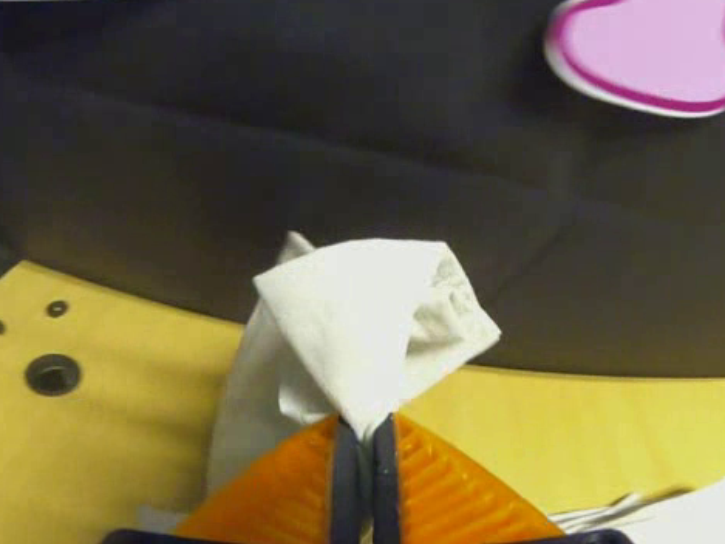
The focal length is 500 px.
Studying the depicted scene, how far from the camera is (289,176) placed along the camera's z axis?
27.3 centimetres

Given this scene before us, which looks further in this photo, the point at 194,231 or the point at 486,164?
the point at 194,231

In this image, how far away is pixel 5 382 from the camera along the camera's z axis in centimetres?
33.0

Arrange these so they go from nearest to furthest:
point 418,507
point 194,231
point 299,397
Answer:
point 418,507 < point 299,397 < point 194,231

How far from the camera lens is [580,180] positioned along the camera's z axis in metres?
0.248

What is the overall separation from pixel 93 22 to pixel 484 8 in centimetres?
19.8

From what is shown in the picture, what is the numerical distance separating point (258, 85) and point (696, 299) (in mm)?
346

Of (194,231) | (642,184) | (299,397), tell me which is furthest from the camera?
(194,231)

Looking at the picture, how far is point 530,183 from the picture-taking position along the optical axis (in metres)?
0.254

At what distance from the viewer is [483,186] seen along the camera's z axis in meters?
0.259

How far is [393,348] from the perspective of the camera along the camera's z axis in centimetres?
14.6

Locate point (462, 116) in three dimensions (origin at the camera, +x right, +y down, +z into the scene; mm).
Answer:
(50, -85, 227)

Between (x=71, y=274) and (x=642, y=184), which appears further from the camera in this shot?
(x=71, y=274)

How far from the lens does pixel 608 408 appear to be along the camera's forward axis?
392 millimetres

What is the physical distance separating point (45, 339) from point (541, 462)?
431mm

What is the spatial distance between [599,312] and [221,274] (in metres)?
0.284

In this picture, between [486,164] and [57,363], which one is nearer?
[486,164]

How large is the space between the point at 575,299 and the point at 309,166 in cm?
21.0

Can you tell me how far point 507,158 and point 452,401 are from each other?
243mm

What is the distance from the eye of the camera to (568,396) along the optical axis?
1.328 ft

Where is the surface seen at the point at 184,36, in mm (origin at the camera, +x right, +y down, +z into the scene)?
(-89, -127, 205)

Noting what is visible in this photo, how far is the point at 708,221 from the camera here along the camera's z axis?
258 millimetres

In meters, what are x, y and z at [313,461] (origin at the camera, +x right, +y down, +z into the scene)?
(-0.013, 0.055, 0.118)
